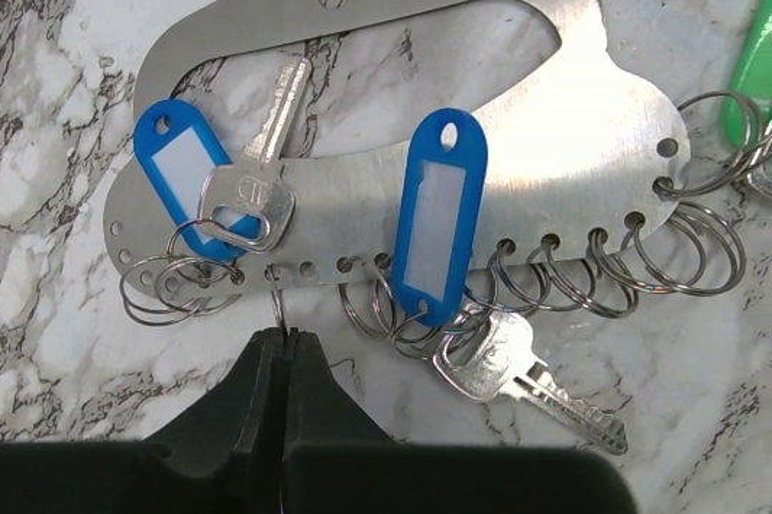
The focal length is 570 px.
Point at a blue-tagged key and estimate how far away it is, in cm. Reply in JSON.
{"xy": [448, 152], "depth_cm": 11.9}
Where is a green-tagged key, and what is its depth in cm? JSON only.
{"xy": [750, 80], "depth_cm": 12.4}
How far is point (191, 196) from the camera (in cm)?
15.5
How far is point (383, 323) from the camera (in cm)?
15.1
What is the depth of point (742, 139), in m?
0.126
